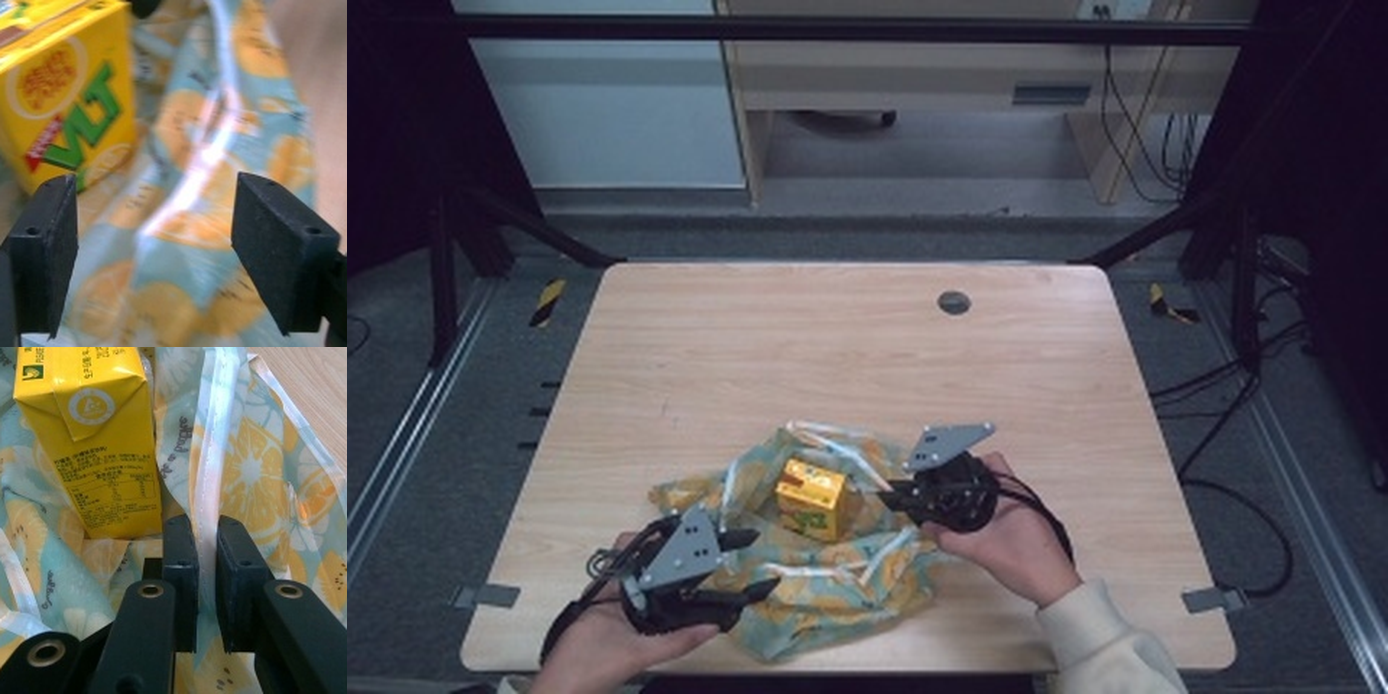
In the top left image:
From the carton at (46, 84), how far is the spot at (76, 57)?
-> 1.6 cm.
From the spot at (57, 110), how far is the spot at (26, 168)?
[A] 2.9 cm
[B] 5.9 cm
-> A
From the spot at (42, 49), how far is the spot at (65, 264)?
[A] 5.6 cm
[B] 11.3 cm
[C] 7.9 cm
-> C
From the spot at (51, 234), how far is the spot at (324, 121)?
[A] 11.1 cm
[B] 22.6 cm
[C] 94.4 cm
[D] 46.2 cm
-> B
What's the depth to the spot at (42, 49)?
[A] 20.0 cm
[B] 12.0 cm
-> B
